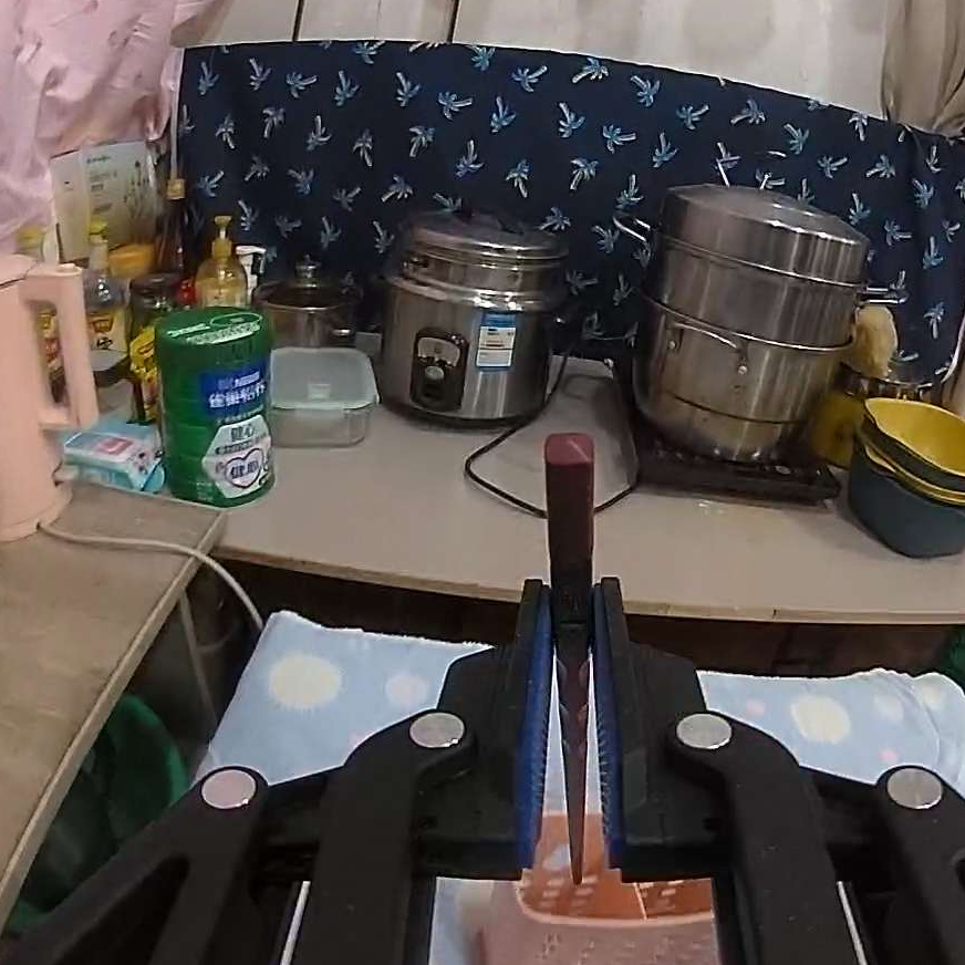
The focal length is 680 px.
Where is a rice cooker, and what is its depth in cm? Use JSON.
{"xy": [475, 334], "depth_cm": 83.9}
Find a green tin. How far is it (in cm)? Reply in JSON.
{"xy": [215, 412], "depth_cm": 59.9}
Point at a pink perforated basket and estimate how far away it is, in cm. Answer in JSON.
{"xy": [601, 954], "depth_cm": 24.6}
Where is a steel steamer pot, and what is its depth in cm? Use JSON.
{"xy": [745, 323], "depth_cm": 76.4}
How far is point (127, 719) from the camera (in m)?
0.584
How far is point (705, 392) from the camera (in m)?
0.812
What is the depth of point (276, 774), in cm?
39.6
